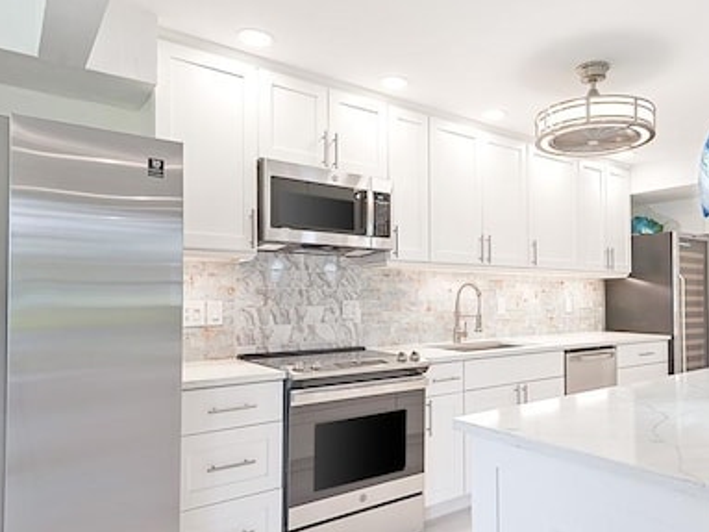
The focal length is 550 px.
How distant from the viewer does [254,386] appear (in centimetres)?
235

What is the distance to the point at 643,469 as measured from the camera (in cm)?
90

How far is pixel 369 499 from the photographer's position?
2.55 meters

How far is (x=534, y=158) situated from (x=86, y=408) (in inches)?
122

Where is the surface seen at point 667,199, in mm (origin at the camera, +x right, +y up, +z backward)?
(2833, 607, -4658)

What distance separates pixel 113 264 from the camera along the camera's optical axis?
6.18 feet

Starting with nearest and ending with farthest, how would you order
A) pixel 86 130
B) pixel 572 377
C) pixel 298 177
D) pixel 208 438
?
pixel 86 130
pixel 208 438
pixel 298 177
pixel 572 377

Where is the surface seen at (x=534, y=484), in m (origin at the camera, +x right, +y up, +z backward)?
(0.39, -0.48, -1.13)

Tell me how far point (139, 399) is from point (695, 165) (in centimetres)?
409

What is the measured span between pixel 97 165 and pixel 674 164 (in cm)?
401

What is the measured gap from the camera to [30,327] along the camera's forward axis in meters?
1.76

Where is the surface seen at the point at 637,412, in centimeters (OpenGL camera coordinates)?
(73, -38, -132)

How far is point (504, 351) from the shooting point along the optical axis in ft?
10.1

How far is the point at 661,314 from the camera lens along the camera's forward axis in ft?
13.1

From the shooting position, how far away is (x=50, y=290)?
5.86ft

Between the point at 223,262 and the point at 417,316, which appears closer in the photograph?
the point at 223,262

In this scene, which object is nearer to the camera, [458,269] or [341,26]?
[341,26]

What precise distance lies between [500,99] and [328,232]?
1.31 metres

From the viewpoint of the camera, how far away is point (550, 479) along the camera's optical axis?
1.10 metres

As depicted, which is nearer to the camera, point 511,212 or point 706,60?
point 706,60

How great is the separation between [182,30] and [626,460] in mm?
2423

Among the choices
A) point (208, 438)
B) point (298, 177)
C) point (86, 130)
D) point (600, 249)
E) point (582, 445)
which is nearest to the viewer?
point (582, 445)

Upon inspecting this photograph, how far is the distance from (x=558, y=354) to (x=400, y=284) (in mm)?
1087
